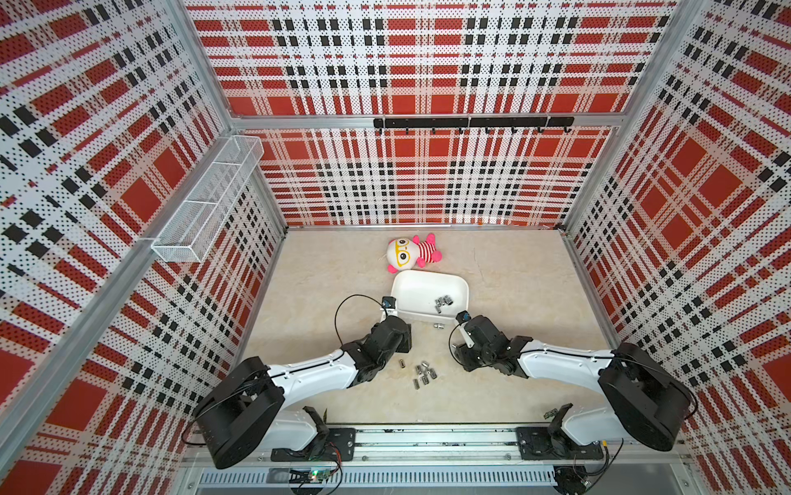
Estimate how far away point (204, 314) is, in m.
0.819
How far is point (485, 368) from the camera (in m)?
0.877
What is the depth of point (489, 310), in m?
0.999
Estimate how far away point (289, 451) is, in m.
0.736
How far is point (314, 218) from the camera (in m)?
1.267
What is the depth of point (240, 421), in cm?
42.2
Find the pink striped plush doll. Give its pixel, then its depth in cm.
(403, 253), 105.3 cm
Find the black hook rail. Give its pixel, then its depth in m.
(405, 123), 0.898 m
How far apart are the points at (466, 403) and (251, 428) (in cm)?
56.7
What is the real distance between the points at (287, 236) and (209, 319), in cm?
46.7
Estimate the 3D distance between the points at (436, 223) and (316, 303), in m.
0.585
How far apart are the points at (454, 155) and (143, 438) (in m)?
1.092
